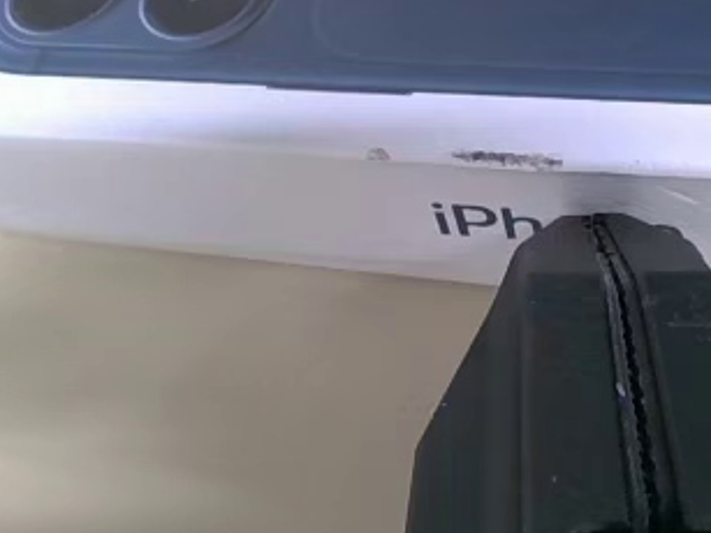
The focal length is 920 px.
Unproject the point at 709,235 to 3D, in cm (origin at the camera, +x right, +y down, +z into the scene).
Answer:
(3.8, -0.3, 9.5)

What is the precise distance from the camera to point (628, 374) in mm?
67

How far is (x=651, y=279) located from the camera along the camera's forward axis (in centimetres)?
7.4

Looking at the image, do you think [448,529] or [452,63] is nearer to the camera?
[448,529]

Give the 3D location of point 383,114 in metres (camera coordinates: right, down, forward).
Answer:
(0.003, -0.016, 0.097)

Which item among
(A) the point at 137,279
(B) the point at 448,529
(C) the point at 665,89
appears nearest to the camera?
(B) the point at 448,529

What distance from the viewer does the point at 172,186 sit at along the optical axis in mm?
115

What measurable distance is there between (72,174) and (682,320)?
3.12 inches

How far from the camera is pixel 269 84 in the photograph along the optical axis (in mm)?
104

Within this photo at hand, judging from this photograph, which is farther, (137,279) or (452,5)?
(137,279)

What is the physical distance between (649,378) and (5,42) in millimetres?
91

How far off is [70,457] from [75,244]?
0.106 feet

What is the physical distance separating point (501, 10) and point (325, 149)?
0.025 m

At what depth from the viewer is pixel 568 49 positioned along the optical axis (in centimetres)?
9.4

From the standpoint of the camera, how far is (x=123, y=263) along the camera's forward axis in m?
0.141

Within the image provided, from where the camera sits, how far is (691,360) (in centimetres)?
6.6

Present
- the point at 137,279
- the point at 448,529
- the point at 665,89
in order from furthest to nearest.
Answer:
the point at 137,279 > the point at 665,89 > the point at 448,529

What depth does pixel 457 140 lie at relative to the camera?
0.307 ft

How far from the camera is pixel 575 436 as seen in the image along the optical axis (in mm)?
63

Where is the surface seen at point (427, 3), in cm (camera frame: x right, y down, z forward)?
(0.8, -3.0, 10.2)

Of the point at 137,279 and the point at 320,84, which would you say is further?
the point at 137,279
